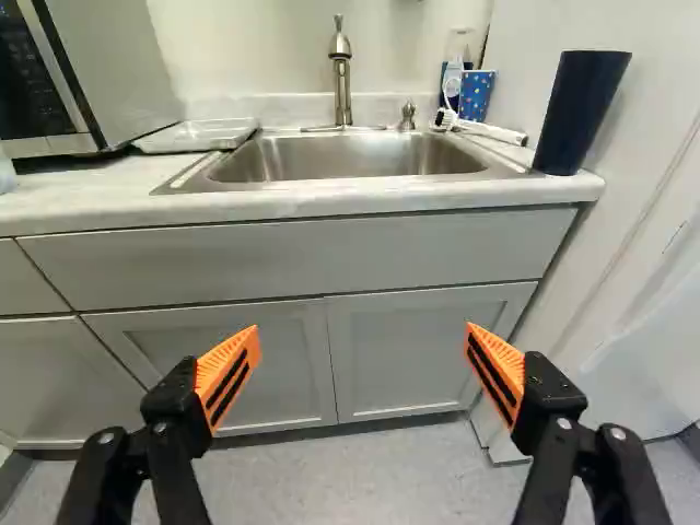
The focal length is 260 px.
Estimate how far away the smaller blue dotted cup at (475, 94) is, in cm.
71.5
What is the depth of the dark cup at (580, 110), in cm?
37.1
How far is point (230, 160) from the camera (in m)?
0.557
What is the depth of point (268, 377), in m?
0.642
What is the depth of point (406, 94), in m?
0.828
